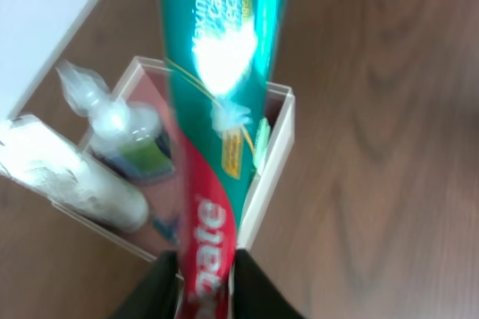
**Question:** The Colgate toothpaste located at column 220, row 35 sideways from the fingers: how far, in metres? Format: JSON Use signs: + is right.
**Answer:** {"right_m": 0.006}

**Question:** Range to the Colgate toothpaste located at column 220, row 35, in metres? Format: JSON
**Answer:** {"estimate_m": 0.062}

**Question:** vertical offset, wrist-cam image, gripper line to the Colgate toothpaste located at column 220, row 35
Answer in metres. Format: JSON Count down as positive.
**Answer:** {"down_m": -0.069}

